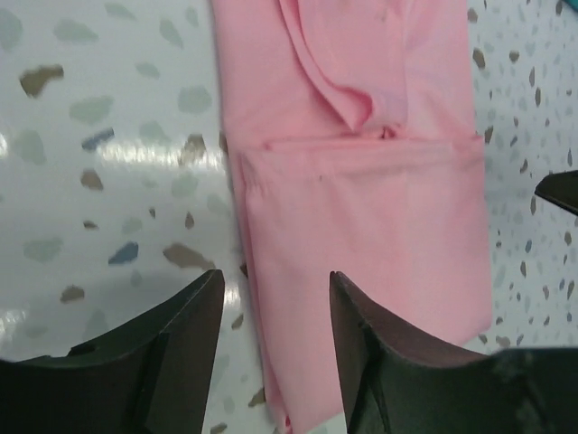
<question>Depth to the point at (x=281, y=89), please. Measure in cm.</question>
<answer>22.0 cm</answer>
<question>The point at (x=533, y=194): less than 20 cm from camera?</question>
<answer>no</answer>
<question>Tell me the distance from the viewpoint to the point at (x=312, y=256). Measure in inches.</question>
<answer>8.8 in</answer>
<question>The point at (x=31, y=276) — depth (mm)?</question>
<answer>159 mm</answer>
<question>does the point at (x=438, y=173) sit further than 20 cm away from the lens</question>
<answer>yes</answer>
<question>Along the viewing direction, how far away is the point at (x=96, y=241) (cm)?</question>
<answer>17.2 cm</answer>
